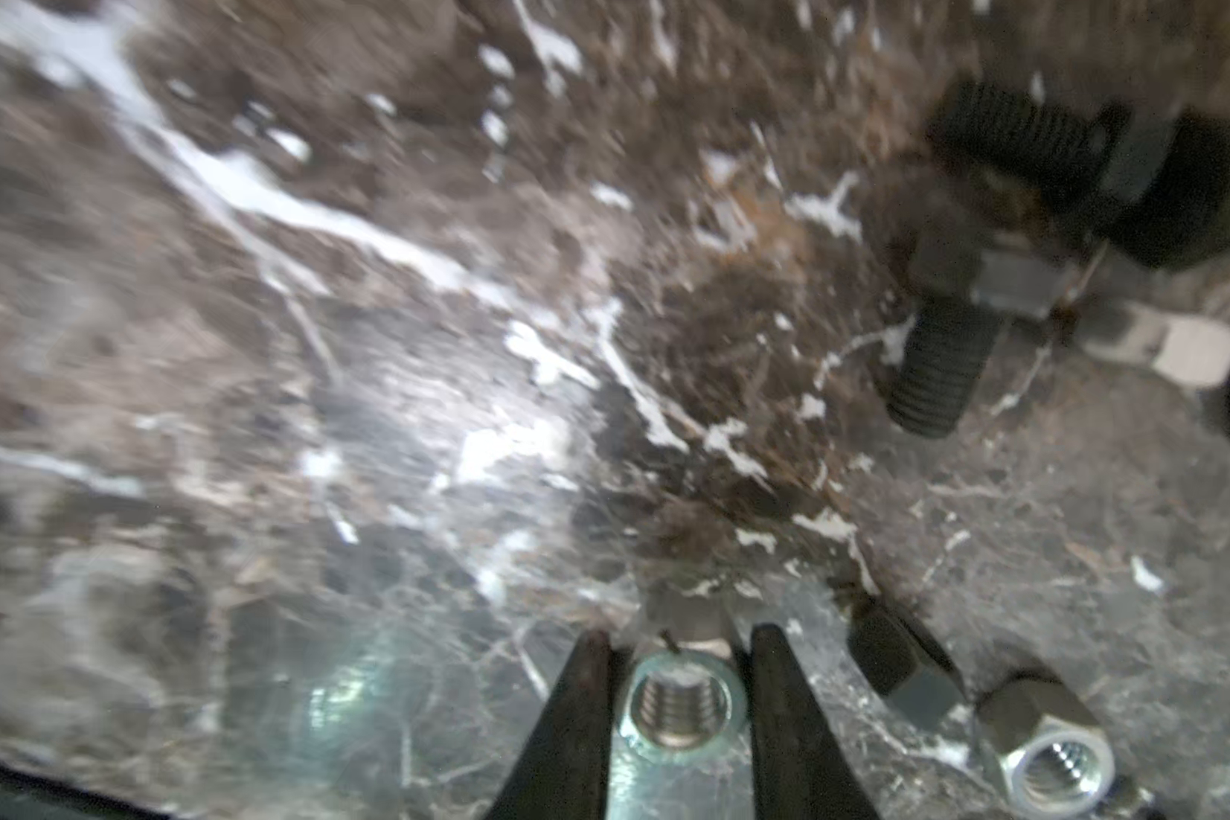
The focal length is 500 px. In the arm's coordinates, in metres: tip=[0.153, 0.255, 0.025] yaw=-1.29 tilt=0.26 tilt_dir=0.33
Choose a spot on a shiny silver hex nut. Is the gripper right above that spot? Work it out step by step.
Shiny silver hex nut: at (681, 704)
Spot straight below the gripper: (684, 656)
Gap right in the picture ~ 0.000 m
Gap up in the picture ~ -0.004 m
Picture right, in the arm's axes = (cos(yaw), sin(yaw)) = (cos(-1.29), sin(-1.29)) = (0.277, -0.961)
Picture up, in the arm's axes = (-sin(yaw), cos(yaw)) = (0.961, 0.277)
Move = gap right * picture right + gap up * picture up = 0.000 * (0.277, -0.961) + (-0.004) * (0.961, 0.277) = (-0.004, -0.001) m
Goal = tip + move = (0.153, 0.255) + (-0.004, -0.001) = (0.149, 0.254) m
Length of the move = sqrt((-0.004)**2 + (-0.001)**2) = 0.004 m
Lined up (within 0.02 m)? 0.004 < 0.02, so yes
